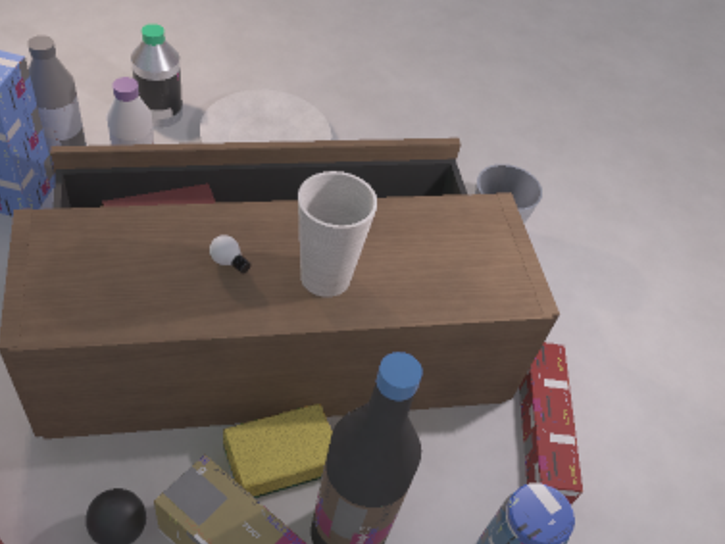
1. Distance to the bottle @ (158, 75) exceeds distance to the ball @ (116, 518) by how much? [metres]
Approximately 0.373 meters.
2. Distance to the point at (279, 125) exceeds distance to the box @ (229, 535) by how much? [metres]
Approximately 0.482 meters.
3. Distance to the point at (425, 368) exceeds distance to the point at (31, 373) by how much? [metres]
Approximately 0.113 meters.
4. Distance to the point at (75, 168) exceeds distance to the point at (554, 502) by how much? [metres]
Approximately 0.186 meters.
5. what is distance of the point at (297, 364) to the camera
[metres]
Somewhere near 0.761 meters.
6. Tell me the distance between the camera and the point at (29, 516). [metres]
Roughly 0.732 meters.
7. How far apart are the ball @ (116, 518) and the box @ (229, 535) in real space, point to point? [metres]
It comes to 0.109 meters.
